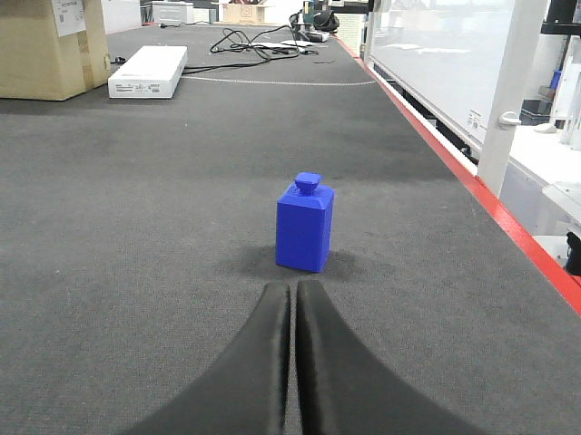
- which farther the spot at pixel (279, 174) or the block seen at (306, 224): the spot at pixel (279, 174)
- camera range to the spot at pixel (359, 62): 1.709 metres
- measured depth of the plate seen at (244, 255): can't see any plate
